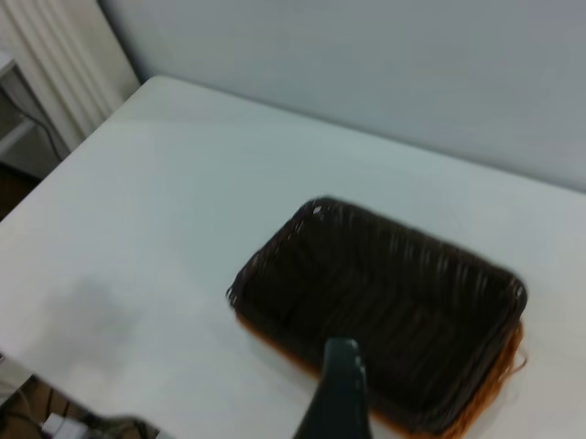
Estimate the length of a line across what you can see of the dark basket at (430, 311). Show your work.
Actual span: about 29.7 cm
Opposite edges: (280, 230), (487, 371)
Span in pixels = sqrt((487 - 280)^2 + (371 - 230)^2) = 250 px
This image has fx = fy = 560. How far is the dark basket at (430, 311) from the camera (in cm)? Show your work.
Depth = focal length * actual span / span in pixels = 560 * 29.7 / 250 = 66.5 cm
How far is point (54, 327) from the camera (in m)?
0.82
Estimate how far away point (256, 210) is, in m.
0.89
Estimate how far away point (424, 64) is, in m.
0.78
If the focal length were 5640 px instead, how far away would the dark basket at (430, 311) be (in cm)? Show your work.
Depth = focal length * actual span / span in pixels = 5640 * 29.7 / 250 = 670.0 cm
